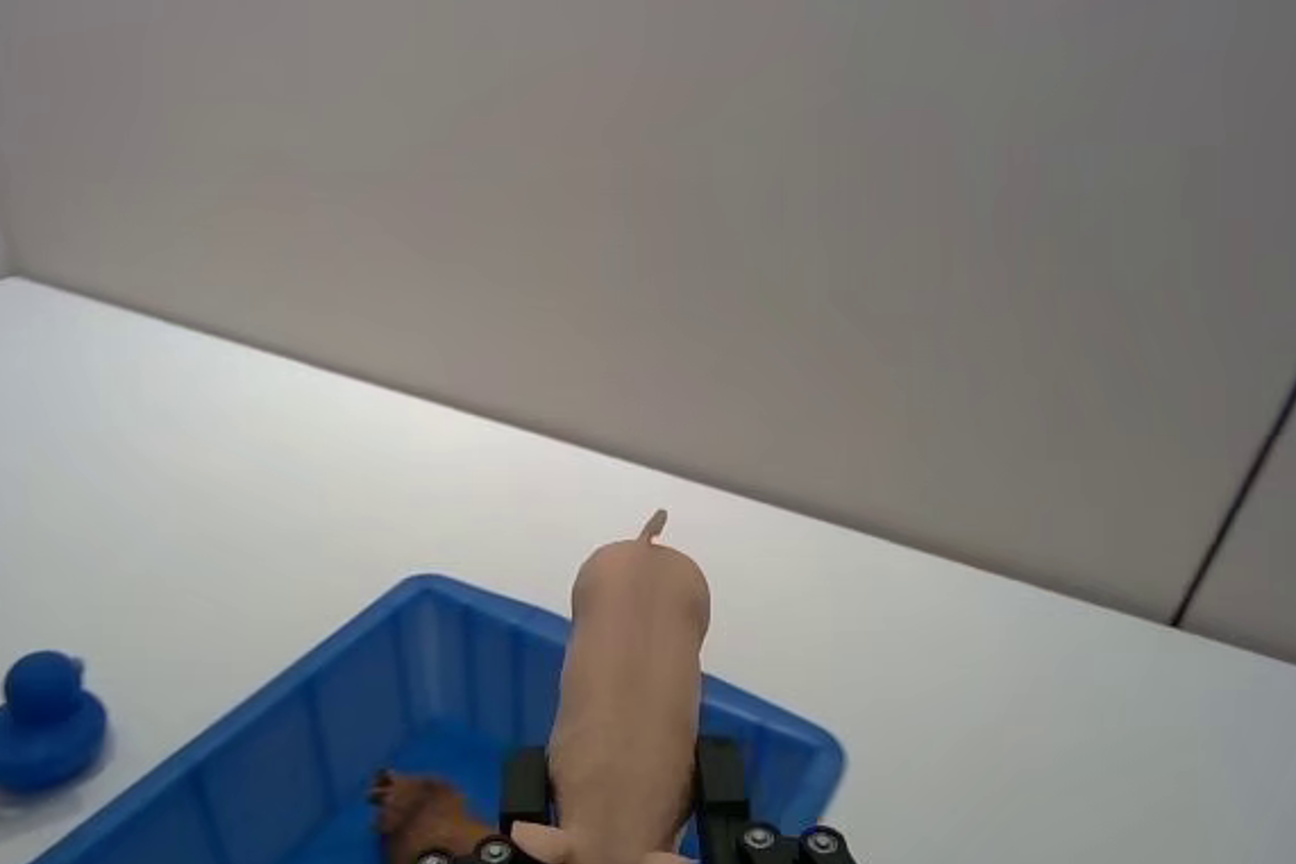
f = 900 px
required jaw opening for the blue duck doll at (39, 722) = 4.3 cm
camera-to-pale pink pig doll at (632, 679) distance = 16.8 cm
